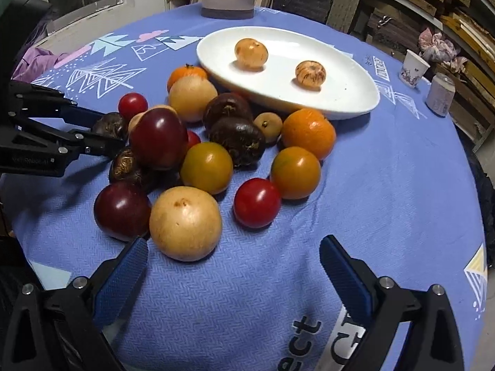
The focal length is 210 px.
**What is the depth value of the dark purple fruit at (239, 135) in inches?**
6

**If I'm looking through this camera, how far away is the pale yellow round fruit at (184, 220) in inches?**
4

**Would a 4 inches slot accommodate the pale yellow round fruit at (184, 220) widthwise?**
yes

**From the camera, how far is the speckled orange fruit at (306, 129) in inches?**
6

